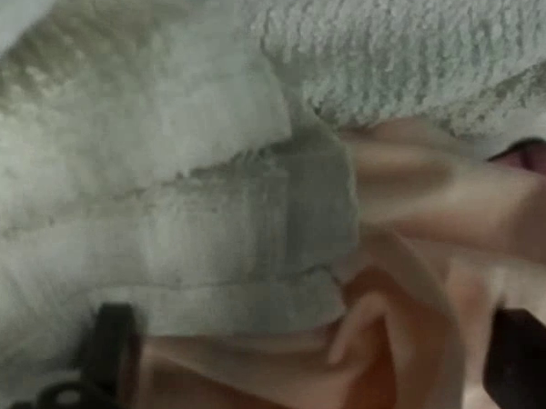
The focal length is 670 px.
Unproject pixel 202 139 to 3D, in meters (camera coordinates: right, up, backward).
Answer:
(-0.013, 0.012, -0.122)

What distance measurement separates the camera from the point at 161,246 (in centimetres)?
13.4

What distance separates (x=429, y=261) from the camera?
16.4cm

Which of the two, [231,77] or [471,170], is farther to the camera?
[471,170]

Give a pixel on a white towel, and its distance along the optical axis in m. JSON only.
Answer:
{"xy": [110, 135], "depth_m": 0.114}

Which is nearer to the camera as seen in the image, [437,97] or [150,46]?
[150,46]

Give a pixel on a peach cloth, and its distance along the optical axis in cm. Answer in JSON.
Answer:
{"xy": [419, 317], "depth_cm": 15.6}

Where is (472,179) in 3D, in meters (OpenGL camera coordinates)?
(0.050, 0.006, -0.177)

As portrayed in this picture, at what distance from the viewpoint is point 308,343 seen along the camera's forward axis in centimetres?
15.5

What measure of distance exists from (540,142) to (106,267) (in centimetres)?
15.6

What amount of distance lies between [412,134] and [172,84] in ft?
0.27

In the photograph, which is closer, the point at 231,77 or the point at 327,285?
the point at 231,77

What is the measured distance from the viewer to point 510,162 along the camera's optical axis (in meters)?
0.22

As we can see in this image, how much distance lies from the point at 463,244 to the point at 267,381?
63 mm

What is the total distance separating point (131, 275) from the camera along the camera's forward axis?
0.447 feet

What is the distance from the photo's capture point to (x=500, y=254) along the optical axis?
0.17 metres

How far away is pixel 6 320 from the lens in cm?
13.1

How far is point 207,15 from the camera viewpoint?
0.12 metres

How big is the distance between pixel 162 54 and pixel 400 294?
7.9 cm
